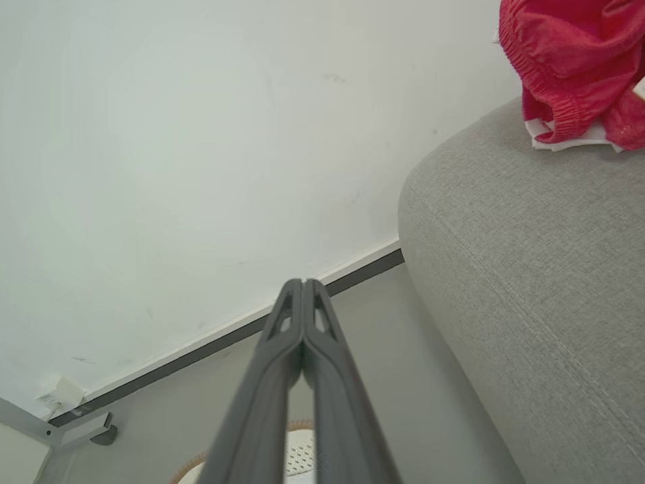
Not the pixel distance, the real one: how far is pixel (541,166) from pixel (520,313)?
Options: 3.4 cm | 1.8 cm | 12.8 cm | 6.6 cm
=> 12.8 cm
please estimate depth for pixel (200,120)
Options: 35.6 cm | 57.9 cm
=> 57.9 cm
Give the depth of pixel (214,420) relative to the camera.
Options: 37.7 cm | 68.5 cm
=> 68.5 cm
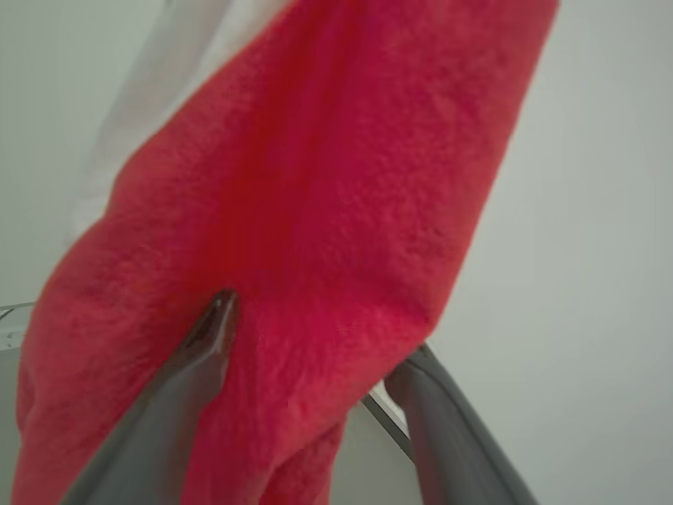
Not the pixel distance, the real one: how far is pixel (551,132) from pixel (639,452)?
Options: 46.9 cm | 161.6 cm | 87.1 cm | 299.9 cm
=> 46.9 cm
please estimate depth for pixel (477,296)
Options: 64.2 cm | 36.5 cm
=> 64.2 cm
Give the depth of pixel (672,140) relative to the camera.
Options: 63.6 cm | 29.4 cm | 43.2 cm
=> 43.2 cm
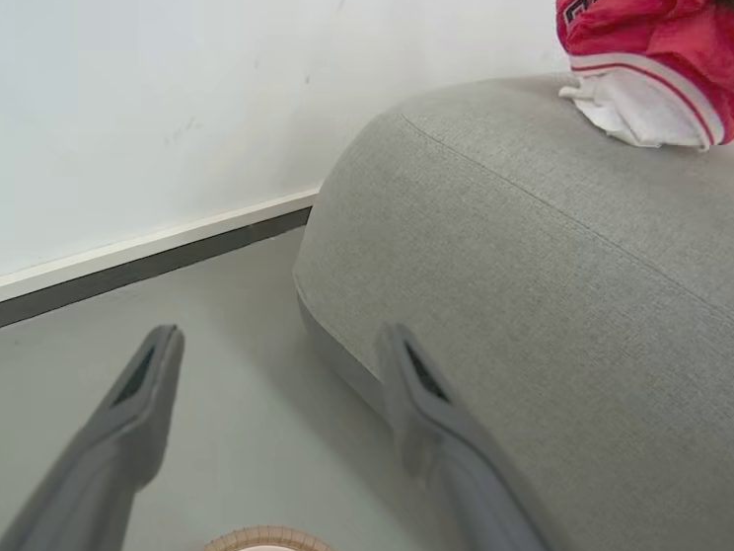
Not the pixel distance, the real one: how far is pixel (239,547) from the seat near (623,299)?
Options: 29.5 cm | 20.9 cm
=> 29.5 cm
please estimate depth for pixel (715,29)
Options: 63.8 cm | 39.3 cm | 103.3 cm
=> 39.3 cm
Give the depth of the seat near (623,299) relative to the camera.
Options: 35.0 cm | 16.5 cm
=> 35.0 cm
